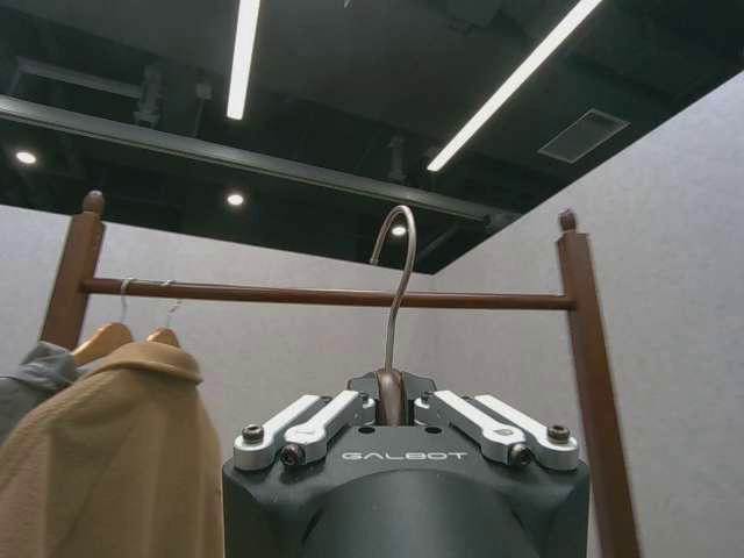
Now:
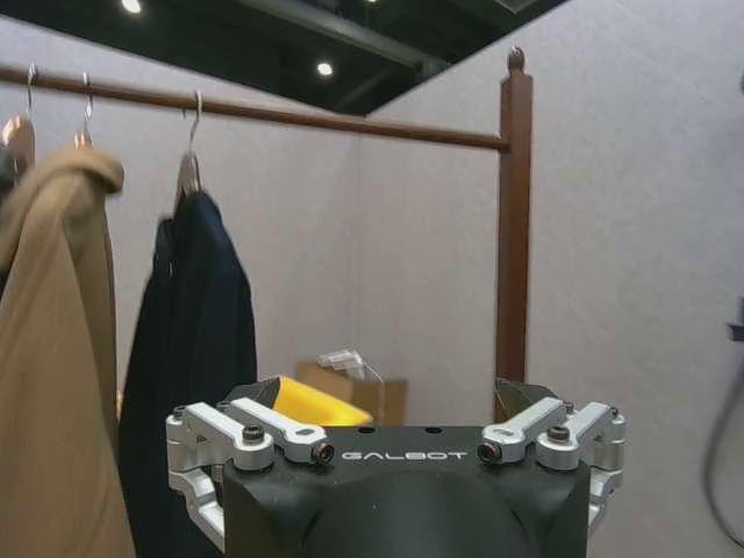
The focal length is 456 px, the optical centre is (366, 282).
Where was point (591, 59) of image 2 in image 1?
[655, 200]
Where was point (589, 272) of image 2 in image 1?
[712, 425]
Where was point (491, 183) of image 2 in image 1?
[572, 328]
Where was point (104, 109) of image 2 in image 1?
hidden
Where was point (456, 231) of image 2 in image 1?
[543, 381]
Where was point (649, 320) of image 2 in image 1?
out of view
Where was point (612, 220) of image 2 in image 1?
[723, 362]
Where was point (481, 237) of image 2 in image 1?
[572, 387]
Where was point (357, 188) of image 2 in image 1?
[435, 341]
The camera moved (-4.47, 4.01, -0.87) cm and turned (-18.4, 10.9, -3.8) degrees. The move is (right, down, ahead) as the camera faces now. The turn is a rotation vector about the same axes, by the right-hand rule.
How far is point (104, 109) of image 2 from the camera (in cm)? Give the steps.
In image 1: hidden, so can't triangulate
Depth ≈ 197.8 cm
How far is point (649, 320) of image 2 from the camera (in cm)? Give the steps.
In image 1: out of view, so can't triangulate
Depth ≈ 123.1 cm
